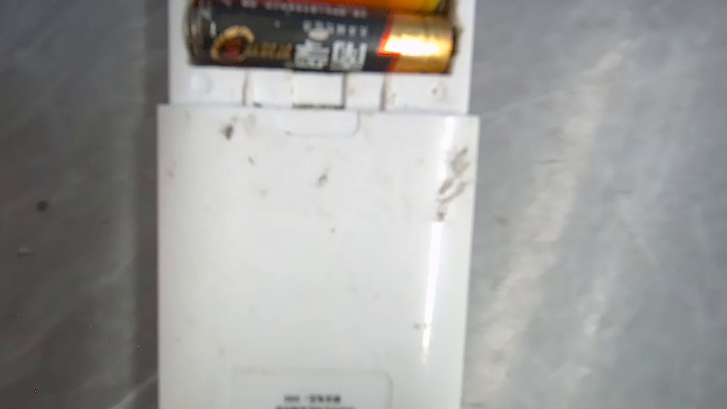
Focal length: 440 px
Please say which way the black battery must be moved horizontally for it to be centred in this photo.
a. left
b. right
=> b
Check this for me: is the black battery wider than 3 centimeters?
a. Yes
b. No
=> b
